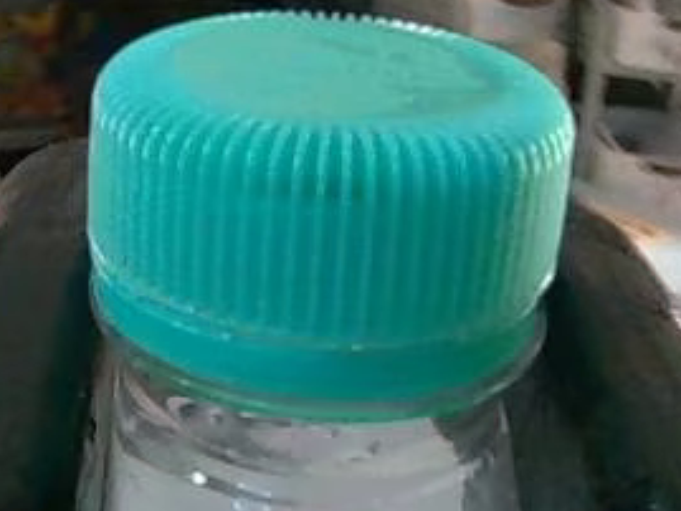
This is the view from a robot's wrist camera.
the point at (353, 211) camera distance - 0.061 metres
the point at (487, 481) distance from the point at (269, 395) - 0.021 metres
sensor-to-point at (487, 481) distance - 0.078 metres
distance camera to the point at (517, 188) - 0.065 metres
sensor-to-point at (269, 395) distance - 0.066 metres
the point at (150, 363) distance from viewpoint - 0.068 metres
